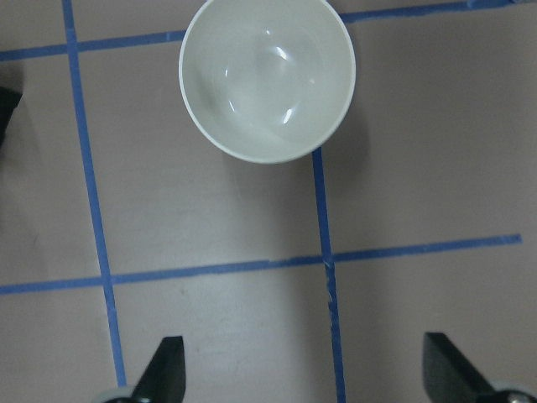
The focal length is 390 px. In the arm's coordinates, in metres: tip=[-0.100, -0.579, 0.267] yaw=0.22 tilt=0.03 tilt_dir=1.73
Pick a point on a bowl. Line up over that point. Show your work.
Bowl: at (267, 66)
Where the gripper would land: (284, 236)
Offset right in the image ≈ -0.013 m
Offset up in the image ≈ 0.176 m
Image right, in the arm's axes = (cos(yaw), sin(yaw)) = (cos(0.22), sin(0.22)) = (0.976, 0.218)
Image up, in the arm's axes = (-sin(yaw), cos(yaw)) = (-0.218, 0.976)
Move = offset right * image right + offset up * image up = -0.013 * (0.976, 0.218) + 0.176 * (-0.218, 0.976) = (-0.051, 0.169) m
New position = tip + move = (-0.100, -0.579) + (-0.051, 0.169) = (-0.151, -0.410) m
Length of the move = sqrt((-0.051)^2 + 0.169^2) = 0.177 m
Lined up before the move (within 0.02 m)? 0.177 >= 0.02, so no
